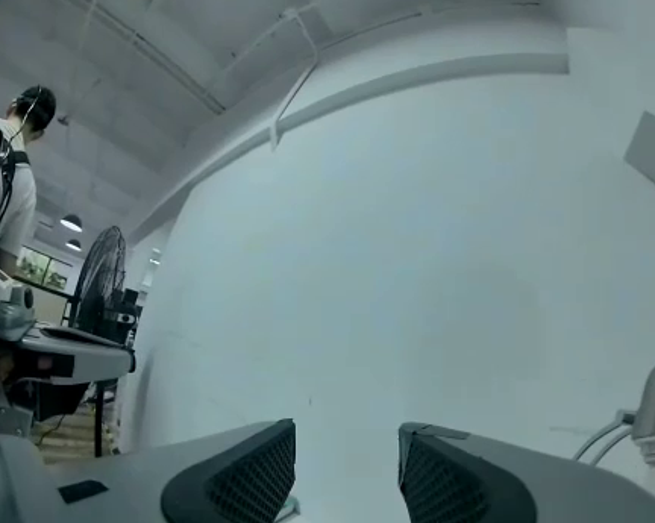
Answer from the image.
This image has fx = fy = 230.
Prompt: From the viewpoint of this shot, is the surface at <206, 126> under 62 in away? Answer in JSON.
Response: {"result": false}

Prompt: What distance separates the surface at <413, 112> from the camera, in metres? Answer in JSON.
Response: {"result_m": 0.683}

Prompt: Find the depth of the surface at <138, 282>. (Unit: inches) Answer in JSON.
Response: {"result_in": 155.2}

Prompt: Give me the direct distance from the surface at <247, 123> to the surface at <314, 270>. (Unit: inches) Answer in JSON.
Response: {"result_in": 55.9}

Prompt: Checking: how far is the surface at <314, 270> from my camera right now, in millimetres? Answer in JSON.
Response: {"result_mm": 572}

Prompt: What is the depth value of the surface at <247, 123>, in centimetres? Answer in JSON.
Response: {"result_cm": 147.4}

